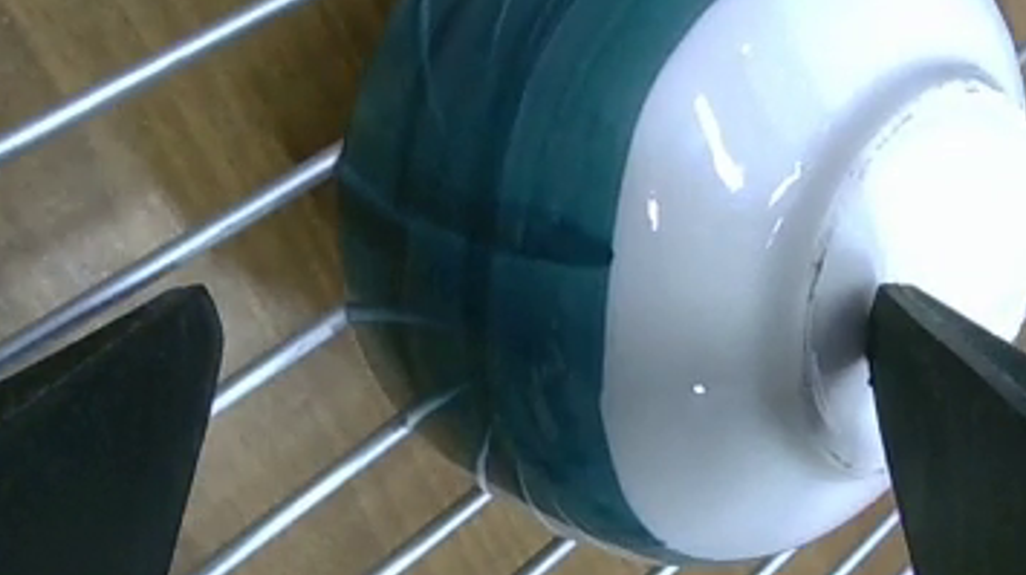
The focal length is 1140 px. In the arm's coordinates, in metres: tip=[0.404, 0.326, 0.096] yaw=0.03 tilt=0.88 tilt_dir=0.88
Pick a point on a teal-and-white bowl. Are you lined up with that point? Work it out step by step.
Teal-and-white bowl: at (634, 157)
Going straight down, the gripper lands at: (536, 312)
Error right in the image ≈ 0.003 m
Error up in the image ≈ 0.024 m
Image right, in the arm's axes = (cos(yaw), sin(yaw)) = (cos(0.03), sin(0.03)) = (1.000, 0.030)
Image up, in the arm's axes = (-sin(yaw), cos(yaw)) = (-0.030, 1.000)
Move = error right × image right + error up × image up = 0.003 × (1.000, 0.030) + 0.024 × (-0.030, 1.000) = (0.002, 0.024) m
New position = tip + move = (0.404, 0.326) + (0.002, 0.024) = (0.406, 0.350) m
Length of the move = √(0.002² + 0.024²) = 0.024 m
Lined up (within 0.02 m)? 0.024 ≥ 0.02, so no
